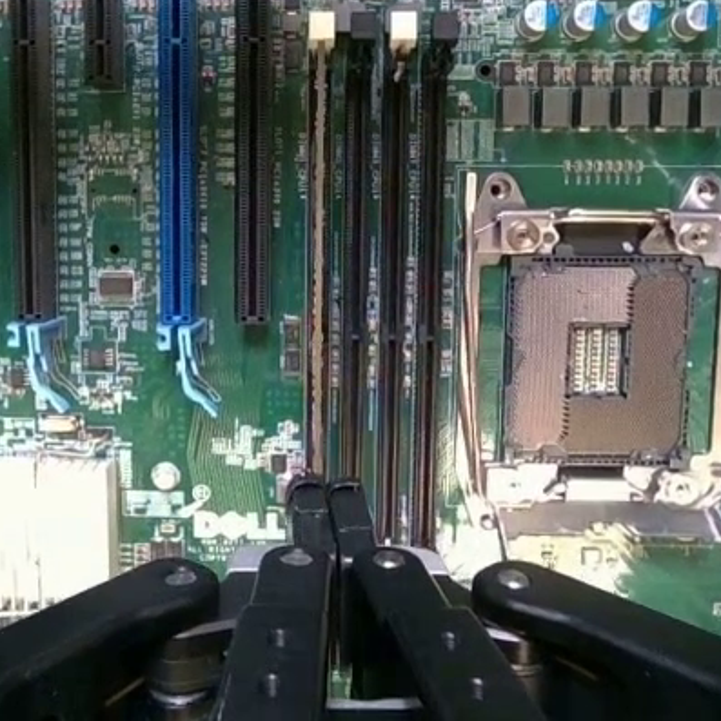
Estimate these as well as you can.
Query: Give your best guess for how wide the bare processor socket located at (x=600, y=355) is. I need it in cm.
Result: 4.7cm.
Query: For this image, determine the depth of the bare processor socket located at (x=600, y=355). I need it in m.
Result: 0.197m.
